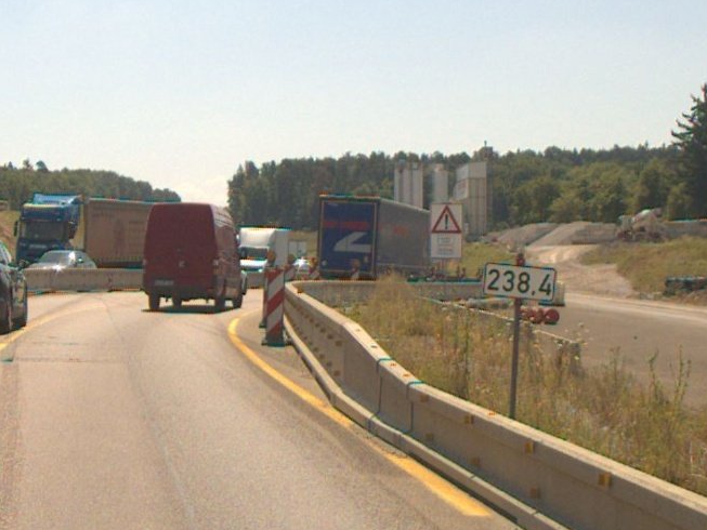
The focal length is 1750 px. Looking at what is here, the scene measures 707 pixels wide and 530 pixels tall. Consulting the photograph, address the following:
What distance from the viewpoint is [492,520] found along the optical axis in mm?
10217

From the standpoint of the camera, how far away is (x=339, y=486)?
11.4 m

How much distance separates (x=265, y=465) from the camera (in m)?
12.3

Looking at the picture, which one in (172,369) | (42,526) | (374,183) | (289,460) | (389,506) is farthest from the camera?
(374,183)

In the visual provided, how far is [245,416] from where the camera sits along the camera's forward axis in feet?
52.0

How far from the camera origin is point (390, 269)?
231ft

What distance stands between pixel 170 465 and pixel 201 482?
1.03 metres

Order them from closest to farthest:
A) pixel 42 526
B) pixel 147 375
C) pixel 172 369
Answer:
1. pixel 42 526
2. pixel 147 375
3. pixel 172 369

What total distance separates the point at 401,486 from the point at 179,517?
2.14 m

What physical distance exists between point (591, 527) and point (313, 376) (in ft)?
39.8

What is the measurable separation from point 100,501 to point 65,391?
7.86 meters

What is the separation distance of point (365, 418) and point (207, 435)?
2.17 meters

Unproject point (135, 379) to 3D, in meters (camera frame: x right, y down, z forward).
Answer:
(-2.46, 1.24, 19.66)

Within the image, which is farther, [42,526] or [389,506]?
[389,506]

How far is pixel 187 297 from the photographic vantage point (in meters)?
44.8

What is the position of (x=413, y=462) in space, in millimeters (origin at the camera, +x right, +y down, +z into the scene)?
(419, 1372, 12923)

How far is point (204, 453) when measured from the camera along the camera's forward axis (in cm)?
1278

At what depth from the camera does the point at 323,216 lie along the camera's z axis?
243ft

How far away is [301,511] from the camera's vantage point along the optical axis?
10385 millimetres

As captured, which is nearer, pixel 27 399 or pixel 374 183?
pixel 27 399

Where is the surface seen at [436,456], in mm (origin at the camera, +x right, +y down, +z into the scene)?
(589, 1312, 12774)

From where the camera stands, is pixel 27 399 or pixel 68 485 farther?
pixel 27 399

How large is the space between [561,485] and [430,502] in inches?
42.5
